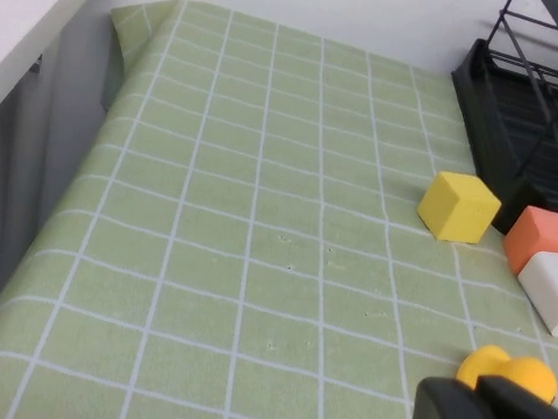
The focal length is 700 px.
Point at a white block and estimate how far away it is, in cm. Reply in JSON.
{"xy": [553, 288], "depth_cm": 44.8}
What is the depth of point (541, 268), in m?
0.462
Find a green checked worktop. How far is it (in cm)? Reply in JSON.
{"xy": [258, 276], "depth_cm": 42.2}
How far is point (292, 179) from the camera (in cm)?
51.4
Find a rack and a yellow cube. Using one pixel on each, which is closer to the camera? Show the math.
Rack: at (513, 103), depth: about 67.5 cm
Yellow cube: at (458, 207), depth: about 48.1 cm
Comparison: 48.1 < 67.5
Answer: yellow cube
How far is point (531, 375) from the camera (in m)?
0.355
